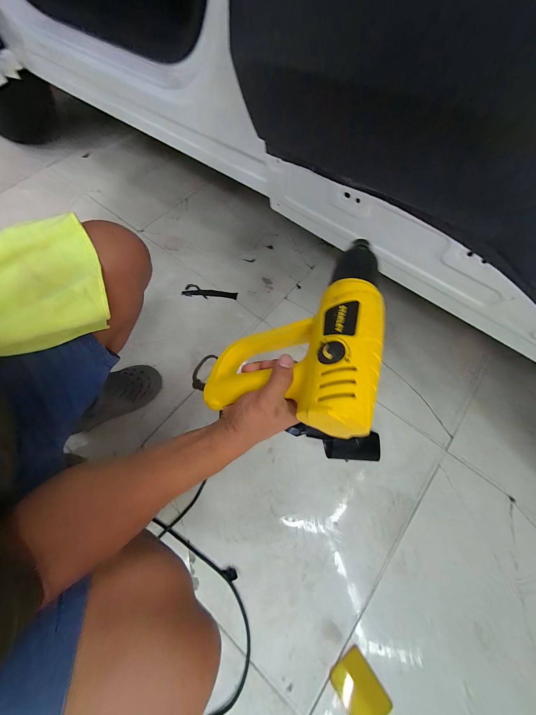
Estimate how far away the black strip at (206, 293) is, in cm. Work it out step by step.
Opposite edges: (182, 290), (237, 297)
True size ~ 18.1 cm
Size in the image = sqrt((237 - 182)**2 + (297 - 290)**2) = 55 px
Focal length ~ 250 px
Distance from the camera = focal length * true size / size in the image = 250 * 18.1 / 55 = 82.3 cm
